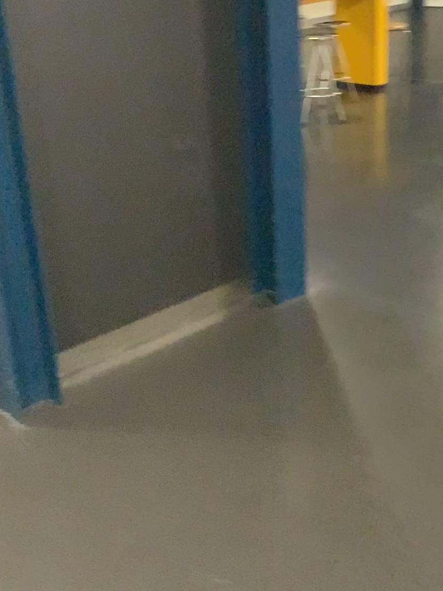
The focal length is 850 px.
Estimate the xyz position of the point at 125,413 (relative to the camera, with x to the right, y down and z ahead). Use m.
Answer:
(-0.30, 0.36, 2.65)

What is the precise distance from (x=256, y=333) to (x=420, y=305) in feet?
2.09

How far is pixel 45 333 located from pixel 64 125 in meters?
0.64

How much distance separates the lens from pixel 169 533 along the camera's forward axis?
7.04 ft

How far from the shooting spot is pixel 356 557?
203cm

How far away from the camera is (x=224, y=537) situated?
212 centimetres

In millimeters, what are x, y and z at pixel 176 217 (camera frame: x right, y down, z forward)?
(-157, -274, 2976)

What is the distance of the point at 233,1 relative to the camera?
2852mm

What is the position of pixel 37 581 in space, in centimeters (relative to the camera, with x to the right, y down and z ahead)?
(-43, 66, 202)

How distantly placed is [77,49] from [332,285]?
144 cm

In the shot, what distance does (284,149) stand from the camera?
3.03 meters

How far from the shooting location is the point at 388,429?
2.49m

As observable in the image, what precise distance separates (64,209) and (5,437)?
0.72 m

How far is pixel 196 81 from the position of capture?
285cm

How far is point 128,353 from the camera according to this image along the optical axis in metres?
2.96

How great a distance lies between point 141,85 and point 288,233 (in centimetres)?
82

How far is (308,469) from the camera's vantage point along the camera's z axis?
2.35m
